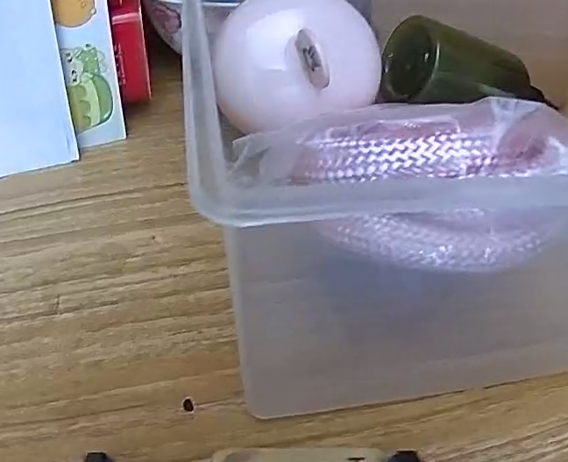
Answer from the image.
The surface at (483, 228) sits 3.6 inches from the camera.
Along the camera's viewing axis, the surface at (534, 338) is 4.9 inches out.
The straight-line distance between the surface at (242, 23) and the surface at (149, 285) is 3.7 inches.
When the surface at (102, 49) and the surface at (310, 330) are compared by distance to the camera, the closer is the surface at (310, 330).
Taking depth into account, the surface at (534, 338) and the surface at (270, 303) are 2.9 inches apart.
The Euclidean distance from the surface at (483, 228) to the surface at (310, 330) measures 1.6 inches.
